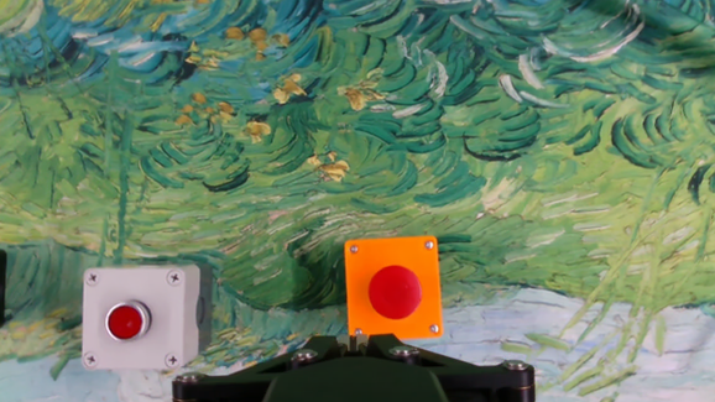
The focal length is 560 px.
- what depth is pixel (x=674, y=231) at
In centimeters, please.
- Roughly 49 cm from the viewpoint.
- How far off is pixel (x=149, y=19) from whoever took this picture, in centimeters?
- It's about 51 cm away.
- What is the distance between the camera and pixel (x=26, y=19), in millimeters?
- I'd estimate 508 mm.
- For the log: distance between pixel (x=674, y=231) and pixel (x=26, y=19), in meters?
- Around 0.61 m.
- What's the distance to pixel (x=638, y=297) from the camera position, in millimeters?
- About 491 mm.
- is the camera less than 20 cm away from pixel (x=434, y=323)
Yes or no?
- no
